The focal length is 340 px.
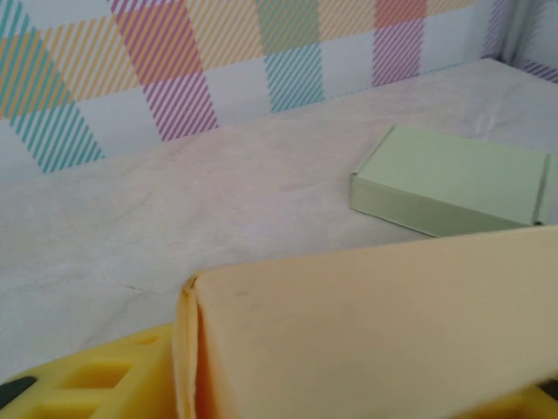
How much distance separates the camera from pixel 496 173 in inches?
11.50

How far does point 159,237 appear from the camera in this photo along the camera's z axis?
350mm

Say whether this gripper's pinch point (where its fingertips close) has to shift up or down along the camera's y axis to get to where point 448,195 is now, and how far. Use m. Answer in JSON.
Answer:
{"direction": "up", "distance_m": 0.048}

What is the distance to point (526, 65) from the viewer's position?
0.579 m

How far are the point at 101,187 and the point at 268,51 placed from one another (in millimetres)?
292

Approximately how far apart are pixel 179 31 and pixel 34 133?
23.8 centimetres

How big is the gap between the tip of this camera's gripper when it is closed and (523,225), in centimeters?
24.1

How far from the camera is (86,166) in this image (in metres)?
0.477

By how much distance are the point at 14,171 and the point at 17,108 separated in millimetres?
95

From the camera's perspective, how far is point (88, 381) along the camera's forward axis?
6.9 centimetres

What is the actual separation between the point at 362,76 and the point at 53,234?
488mm

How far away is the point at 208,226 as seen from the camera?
353 mm

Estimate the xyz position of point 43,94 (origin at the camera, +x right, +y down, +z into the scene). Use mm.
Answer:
(-295, -148, 433)

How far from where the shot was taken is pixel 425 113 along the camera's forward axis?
0.463 metres

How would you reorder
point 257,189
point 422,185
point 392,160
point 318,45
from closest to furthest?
point 422,185, point 392,160, point 257,189, point 318,45

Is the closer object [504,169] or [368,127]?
[504,169]

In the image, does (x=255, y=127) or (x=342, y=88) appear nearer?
(x=255, y=127)

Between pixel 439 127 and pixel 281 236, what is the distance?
0.872 ft

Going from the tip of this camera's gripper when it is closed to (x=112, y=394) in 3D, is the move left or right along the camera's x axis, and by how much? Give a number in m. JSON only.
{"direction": "left", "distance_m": 0.028}

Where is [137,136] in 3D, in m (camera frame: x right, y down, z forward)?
(-0.201, -0.109, 0.501)

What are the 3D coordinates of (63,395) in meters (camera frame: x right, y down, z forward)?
(-0.036, 0.032, 0.058)

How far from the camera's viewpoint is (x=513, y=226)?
25.3 cm

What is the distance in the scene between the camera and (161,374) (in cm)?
7.0

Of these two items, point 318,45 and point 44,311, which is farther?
point 318,45

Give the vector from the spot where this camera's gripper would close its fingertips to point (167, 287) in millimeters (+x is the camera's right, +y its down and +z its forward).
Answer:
(-94, 33, 208)

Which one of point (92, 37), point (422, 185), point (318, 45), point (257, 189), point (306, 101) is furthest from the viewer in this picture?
point (306, 101)

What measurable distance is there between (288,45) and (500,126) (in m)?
0.299
